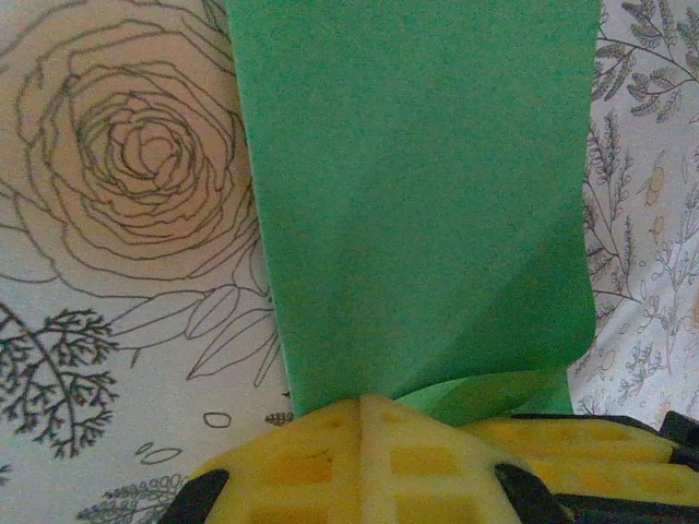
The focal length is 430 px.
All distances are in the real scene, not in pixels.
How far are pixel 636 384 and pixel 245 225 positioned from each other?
0.646ft

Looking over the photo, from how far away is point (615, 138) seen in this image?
126 millimetres

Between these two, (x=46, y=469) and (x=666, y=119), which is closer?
(x=46, y=469)

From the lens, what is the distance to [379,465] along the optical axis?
0.209 feet

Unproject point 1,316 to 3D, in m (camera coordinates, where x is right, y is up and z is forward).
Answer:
(-0.046, -0.007, 0.055)

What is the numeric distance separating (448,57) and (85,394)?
86 millimetres

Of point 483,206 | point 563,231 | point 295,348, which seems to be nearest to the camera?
point 295,348

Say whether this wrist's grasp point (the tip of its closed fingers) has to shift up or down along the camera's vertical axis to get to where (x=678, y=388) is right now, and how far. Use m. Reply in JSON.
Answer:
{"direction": "down", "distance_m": 0.033}

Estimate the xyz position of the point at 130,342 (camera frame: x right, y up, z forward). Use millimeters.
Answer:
(-34, -12, 64)

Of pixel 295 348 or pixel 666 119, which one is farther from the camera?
pixel 666 119

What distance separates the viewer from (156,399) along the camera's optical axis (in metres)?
0.069

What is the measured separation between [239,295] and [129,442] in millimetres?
29

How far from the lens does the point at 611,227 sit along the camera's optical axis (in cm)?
13.9

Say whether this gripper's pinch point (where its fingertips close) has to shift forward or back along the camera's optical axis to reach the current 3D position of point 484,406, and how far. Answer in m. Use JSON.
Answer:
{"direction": "forward", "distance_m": 0.028}

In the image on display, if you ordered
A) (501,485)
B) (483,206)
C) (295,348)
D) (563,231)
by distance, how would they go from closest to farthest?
(501,485)
(295,348)
(483,206)
(563,231)

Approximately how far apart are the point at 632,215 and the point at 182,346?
5.86 inches

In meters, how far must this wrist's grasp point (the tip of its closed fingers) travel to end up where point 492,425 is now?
0.045

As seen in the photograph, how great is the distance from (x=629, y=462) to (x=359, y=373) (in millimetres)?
65

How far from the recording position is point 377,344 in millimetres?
92

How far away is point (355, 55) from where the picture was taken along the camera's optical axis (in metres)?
0.072

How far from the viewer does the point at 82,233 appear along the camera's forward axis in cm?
5.7

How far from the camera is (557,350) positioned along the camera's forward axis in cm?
13.5

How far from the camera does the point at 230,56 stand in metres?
0.062

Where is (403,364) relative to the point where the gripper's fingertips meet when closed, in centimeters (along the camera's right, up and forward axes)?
(1.0, 1.1, 0.5)

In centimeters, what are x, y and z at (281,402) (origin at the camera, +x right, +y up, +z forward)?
(-1.4, -2.7, 8.3)

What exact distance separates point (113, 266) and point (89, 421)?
0.024m

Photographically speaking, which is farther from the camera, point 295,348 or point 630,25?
point 630,25
